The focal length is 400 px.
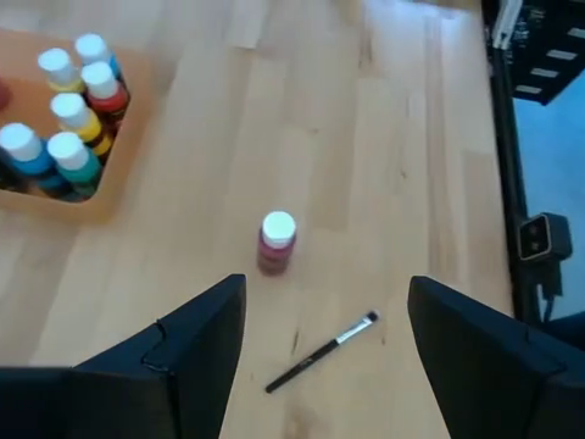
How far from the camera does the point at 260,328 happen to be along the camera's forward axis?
1.276ft

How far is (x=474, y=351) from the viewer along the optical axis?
0.243ft

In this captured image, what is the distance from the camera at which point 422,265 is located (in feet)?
1.43

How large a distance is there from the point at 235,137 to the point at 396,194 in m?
0.20

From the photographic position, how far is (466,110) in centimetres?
53.3

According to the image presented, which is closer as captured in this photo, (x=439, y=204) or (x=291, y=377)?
(x=291, y=377)

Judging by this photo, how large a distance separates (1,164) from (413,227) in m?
0.43

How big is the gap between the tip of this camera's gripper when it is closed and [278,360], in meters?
0.29

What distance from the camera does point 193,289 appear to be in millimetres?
397

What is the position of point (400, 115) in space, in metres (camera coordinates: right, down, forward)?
(0.140, -0.136, 0.516)

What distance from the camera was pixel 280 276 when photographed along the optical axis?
0.41 m

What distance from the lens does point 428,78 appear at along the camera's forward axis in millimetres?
548

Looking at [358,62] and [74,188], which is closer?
[74,188]

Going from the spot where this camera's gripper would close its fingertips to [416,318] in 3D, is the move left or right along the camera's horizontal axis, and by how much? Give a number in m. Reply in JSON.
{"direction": "right", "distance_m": 0.022}

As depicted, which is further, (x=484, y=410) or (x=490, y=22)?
(x=490, y=22)

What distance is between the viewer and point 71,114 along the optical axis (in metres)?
0.35

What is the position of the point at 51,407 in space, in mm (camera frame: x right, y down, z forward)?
(-22, 17, 36)

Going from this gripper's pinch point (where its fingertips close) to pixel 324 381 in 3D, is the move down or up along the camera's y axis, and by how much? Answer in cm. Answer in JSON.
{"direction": "down", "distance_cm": 13.5}

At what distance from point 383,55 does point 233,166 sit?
10.89 inches

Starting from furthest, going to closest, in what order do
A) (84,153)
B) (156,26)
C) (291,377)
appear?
1. (156,26)
2. (291,377)
3. (84,153)

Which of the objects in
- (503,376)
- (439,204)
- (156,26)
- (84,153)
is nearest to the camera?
(503,376)

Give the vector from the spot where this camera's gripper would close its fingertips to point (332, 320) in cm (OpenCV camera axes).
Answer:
(3.1, 8.2, 29.1)

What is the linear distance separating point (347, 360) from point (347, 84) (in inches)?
13.68

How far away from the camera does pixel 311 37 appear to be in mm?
554

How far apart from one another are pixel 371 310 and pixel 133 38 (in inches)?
17.90

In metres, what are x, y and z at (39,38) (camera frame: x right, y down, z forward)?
(-0.272, -0.194, 0.420)

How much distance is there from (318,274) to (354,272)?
0.127ft
